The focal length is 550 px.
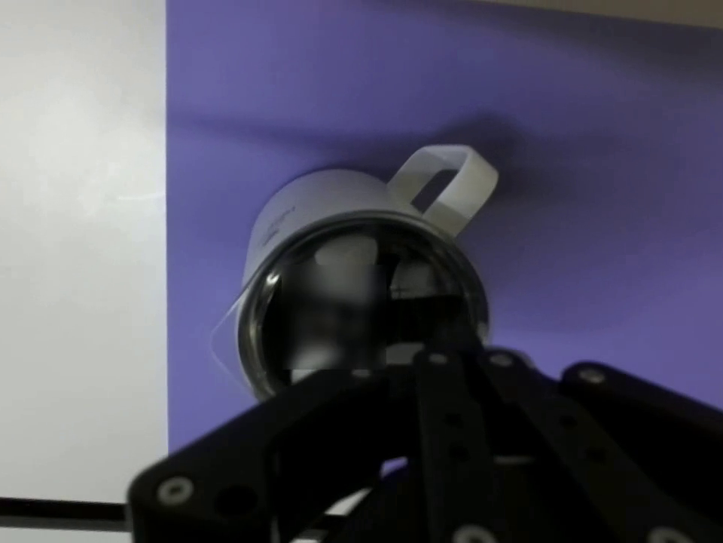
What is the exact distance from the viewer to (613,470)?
86mm

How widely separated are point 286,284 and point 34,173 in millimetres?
144

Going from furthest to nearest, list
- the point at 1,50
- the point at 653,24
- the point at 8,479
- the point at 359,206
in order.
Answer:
the point at 8,479, the point at 653,24, the point at 1,50, the point at 359,206

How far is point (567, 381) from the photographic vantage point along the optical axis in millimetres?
121

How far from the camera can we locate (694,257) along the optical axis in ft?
1.000

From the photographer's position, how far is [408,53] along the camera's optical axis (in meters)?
0.249

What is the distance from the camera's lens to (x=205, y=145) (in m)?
0.248

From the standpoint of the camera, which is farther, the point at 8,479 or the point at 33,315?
the point at 8,479

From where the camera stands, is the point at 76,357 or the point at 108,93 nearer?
the point at 108,93

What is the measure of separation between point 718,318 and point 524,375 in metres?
0.257

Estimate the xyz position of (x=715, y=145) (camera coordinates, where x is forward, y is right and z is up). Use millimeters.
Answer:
(285, 177, 63)

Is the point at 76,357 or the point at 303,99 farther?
the point at 76,357

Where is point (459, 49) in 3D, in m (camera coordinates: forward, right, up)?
(0.251, 0.044, 0.100)

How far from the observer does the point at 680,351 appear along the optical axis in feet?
1.061

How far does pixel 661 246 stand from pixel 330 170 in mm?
182

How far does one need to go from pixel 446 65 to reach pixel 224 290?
0.149m

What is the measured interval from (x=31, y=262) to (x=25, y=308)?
0.96 inches

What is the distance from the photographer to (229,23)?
23.4 centimetres

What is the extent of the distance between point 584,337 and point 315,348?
0.597 ft

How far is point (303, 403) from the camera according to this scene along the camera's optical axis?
0.107 m

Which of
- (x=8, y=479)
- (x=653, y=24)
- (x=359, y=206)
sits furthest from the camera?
(x=8, y=479)

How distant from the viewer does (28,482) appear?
0.954ft

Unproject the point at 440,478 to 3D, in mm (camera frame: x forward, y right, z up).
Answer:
(81, 11, -30)
